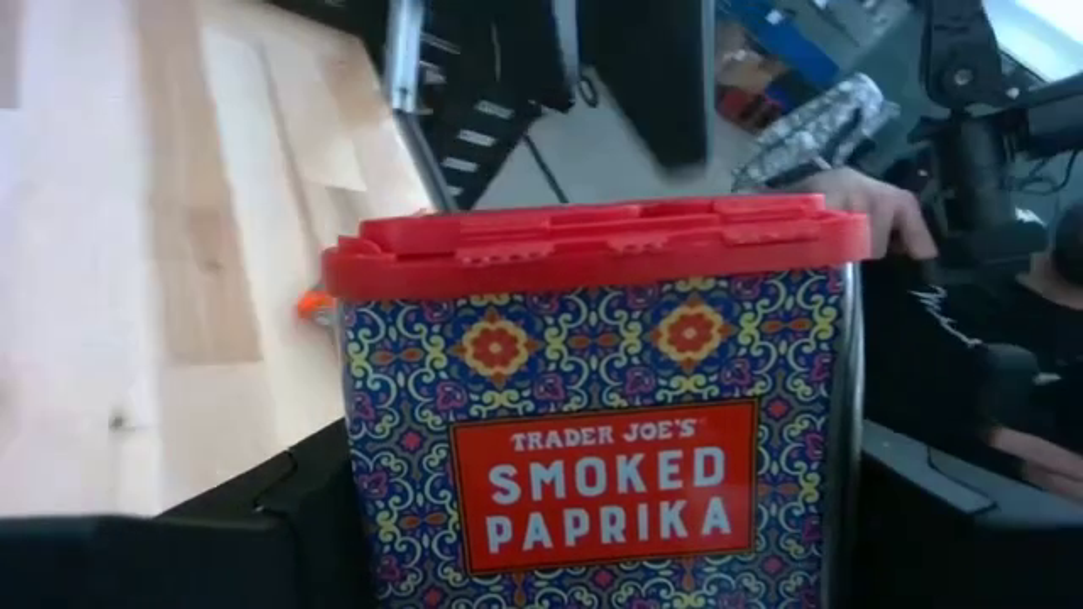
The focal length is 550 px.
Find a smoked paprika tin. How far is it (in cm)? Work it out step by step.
Position in the image: (593, 423)
Endpoints: (347, 405), (858, 401)
Size in pixels = √((858 - 347)² + (405 - 401)²) = 511 px
True size ≈ 6.3 cm
Depth = focal length · true size / size in pixels = 550 · 6.3 / 511 = 6.8 cm
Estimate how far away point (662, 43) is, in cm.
12.8
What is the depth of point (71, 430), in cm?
19.8
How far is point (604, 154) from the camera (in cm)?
344.9
